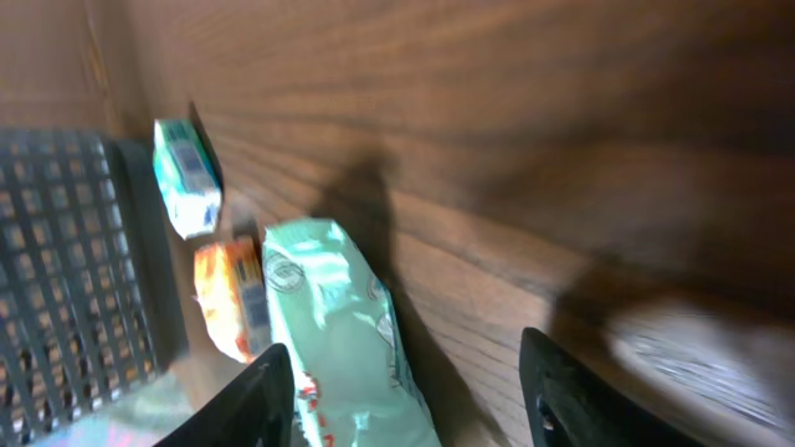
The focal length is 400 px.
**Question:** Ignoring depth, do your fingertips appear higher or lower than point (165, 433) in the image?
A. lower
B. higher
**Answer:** B.

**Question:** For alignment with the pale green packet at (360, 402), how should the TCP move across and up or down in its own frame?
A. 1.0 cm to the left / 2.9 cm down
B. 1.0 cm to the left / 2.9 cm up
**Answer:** A.

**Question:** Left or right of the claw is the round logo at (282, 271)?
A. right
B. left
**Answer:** B.

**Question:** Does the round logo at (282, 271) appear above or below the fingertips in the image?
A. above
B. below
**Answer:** A.

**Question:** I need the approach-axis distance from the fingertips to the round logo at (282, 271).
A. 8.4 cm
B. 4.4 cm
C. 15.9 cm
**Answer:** B.

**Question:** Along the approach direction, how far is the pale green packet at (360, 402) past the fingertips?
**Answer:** 1.6 cm

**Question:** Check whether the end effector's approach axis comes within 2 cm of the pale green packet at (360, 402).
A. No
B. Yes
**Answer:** A.

